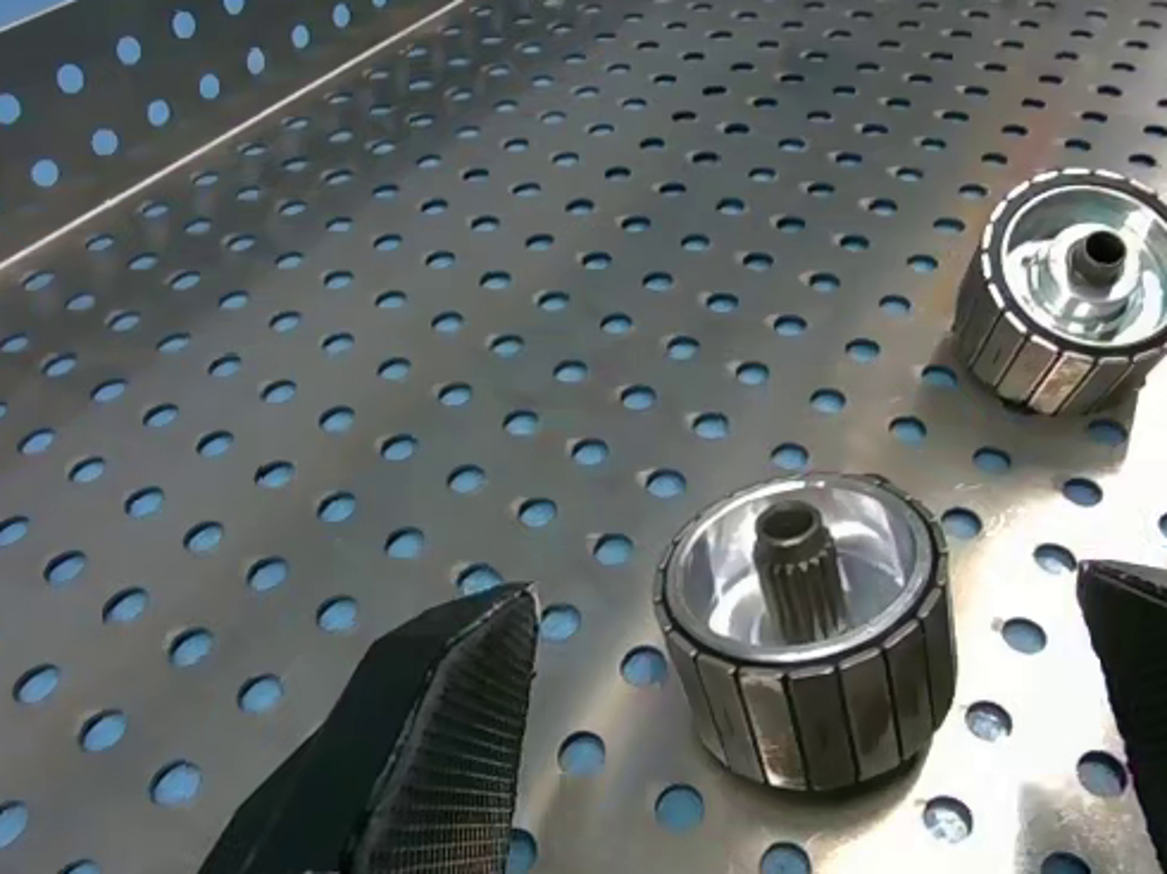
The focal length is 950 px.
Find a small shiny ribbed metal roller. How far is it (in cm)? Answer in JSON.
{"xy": [801, 589], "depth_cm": 10.9}
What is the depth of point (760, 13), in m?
0.290
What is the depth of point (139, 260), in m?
0.217
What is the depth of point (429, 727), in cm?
7.4
